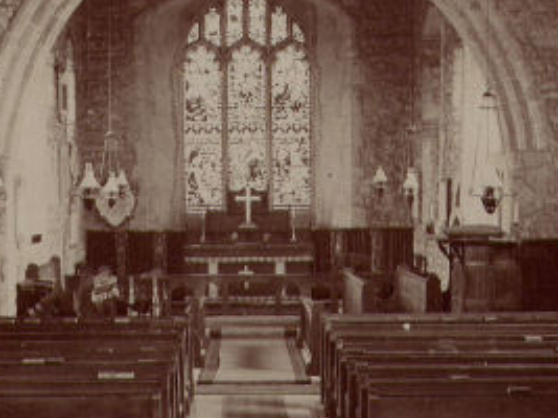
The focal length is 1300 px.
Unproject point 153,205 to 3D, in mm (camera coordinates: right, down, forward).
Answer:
(-1950, -48, 20189)

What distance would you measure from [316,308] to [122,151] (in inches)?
322

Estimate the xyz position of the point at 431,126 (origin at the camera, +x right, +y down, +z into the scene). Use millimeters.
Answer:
(2240, -1217, 19247)

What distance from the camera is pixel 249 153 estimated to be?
2053 cm

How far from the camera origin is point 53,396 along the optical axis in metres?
6.17

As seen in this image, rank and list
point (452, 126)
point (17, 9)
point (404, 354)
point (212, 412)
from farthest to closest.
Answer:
point (452, 126) → point (17, 9) → point (212, 412) → point (404, 354)

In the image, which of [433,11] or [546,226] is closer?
[546,226]

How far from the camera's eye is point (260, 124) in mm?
20616

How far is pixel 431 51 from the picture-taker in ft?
62.8

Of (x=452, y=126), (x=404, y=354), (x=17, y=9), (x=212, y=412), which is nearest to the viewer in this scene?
(x=404, y=354)

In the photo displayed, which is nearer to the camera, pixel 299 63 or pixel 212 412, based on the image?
pixel 212 412

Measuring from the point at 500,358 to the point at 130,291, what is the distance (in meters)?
7.67

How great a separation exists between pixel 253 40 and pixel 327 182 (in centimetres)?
253

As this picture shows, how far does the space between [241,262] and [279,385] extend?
6.56m

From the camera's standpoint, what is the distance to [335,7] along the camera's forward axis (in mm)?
19953

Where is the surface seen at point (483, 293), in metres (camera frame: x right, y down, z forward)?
(1.92, 0.79, 12.41)

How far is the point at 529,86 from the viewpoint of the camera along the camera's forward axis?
42.6 feet

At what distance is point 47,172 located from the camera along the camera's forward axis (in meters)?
17.3

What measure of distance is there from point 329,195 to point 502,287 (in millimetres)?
8141

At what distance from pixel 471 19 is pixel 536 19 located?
2.09ft

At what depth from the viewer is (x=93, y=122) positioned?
1994 cm

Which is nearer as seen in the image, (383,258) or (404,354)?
(404,354)

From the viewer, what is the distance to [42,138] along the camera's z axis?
16.9 m
